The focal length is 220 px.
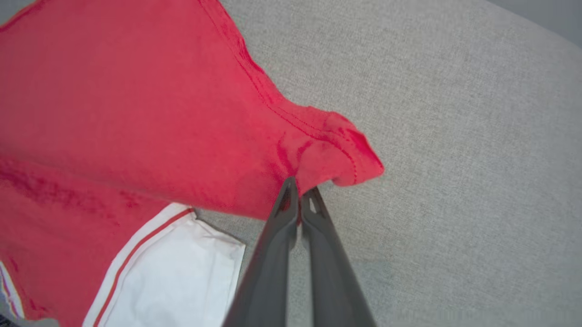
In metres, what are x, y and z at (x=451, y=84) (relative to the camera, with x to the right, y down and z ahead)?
(0.147, -0.071, 0.199)

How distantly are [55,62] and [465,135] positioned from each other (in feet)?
1.203

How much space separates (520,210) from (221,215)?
25.9cm

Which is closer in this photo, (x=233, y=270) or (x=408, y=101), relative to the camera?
(x=233, y=270)

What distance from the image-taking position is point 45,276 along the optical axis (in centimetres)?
17.3

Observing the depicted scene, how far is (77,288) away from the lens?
17.3 centimetres

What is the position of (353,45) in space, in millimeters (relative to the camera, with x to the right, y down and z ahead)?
(58, -106, 200)

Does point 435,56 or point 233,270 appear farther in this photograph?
point 435,56

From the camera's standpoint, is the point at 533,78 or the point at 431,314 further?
the point at 533,78

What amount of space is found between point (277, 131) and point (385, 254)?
132mm

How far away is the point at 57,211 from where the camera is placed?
17.7cm

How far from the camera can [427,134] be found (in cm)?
19.1

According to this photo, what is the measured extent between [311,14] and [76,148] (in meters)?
0.234

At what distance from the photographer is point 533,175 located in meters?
0.192

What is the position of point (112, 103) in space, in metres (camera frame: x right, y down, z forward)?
(-0.147, -0.050, 0.181)

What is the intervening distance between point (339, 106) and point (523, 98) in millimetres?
181

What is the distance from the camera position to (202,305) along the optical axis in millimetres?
172

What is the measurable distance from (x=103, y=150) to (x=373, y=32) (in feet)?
0.839

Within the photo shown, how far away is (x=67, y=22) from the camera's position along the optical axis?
0.619 ft

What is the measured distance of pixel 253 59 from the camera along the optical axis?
0.639ft

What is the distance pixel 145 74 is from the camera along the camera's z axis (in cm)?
18.4
